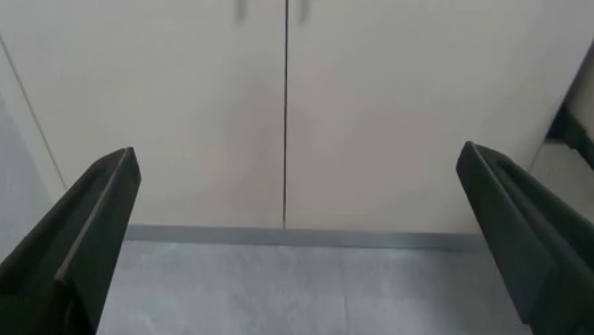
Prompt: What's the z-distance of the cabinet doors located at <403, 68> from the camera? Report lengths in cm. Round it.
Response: 62

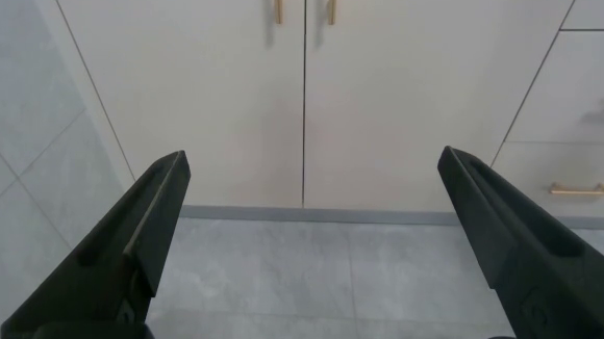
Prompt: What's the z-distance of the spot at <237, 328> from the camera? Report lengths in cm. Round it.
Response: 76

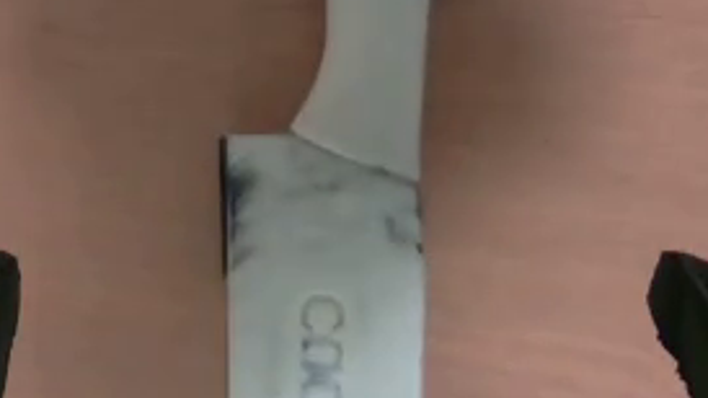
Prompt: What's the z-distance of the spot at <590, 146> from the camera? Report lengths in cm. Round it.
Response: 22

